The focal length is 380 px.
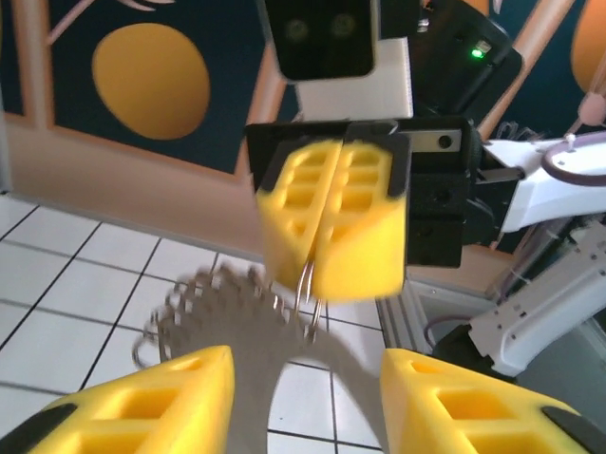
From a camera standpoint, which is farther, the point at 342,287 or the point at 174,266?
the point at 174,266

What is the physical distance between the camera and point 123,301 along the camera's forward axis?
518 mm

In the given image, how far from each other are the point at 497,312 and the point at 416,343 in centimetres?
21.8

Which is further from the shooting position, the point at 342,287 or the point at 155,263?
the point at 155,263

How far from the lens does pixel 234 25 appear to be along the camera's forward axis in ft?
1.777

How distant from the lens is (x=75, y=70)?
1.882ft

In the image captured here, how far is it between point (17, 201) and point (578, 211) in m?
0.750

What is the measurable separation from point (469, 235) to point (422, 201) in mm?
103

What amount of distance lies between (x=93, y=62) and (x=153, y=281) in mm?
347

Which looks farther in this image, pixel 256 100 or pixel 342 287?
pixel 256 100

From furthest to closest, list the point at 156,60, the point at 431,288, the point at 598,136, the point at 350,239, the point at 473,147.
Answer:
the point at 431,288 > the point at 156,60 > the point at 598,136 > the point at 473,147 > the point at 350,239

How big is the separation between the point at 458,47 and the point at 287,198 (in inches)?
6.22

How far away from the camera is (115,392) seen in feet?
0.225

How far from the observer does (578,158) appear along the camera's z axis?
0.922 feet

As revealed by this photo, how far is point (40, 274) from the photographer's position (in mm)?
508

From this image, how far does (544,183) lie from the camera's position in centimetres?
26.6

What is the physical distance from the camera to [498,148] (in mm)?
296

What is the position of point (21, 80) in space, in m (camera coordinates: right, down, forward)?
(-0.440, -0.229, 0.580)

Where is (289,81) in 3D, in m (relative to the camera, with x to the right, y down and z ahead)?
(-0.006, -0.063, 0.163)

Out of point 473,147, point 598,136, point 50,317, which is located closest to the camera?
point 473,147

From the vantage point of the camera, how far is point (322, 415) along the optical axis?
1.564 feet

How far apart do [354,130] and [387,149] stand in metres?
0.021

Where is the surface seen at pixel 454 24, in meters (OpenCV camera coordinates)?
(0.085, -0.114, 0.210)
